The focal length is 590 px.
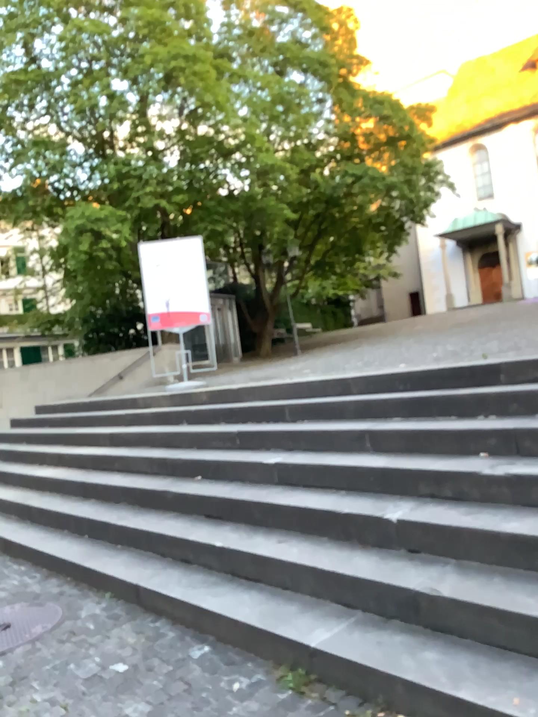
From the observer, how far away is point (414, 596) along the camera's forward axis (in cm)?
230

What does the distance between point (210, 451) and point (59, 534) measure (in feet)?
4.18

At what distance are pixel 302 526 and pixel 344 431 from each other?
96 cm

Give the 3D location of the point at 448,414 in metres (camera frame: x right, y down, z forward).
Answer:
(1.08, 0.38, 3.54)

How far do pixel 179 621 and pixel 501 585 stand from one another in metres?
1.56

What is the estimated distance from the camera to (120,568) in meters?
3.52

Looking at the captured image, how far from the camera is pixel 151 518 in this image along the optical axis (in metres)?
4.00

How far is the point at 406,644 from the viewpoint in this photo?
2.17m

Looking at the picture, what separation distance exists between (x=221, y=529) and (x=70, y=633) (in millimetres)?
955

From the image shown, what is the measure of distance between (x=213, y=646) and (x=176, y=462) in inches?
88.3

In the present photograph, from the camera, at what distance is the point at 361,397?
4.27 metres

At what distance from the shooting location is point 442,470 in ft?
10.0

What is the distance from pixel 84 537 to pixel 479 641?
3.00 m

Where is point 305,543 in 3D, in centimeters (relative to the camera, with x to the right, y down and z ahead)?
(19, 98, 301)

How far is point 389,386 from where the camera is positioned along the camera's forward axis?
13.6 ft

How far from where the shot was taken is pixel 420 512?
9.17ft

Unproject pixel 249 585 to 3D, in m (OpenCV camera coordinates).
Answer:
(-0.09, 1.17, 2.96)

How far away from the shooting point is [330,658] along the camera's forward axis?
2213 mm
